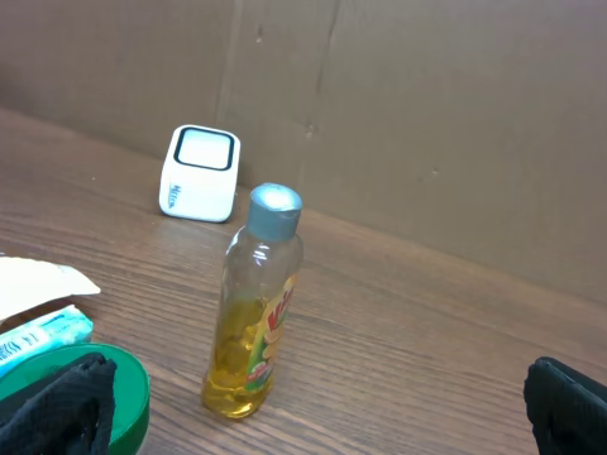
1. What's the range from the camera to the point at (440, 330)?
roughly 43.6 centimetres
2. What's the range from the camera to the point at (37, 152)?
roughly 61.1 centimetres
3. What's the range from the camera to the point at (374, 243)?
roughly 59.0 centimetres
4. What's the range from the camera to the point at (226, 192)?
roughly 52.3 centimetres
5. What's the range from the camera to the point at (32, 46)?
roughly 69.3 centimetres
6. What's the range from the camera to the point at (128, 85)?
roughly 66.8 centimetres
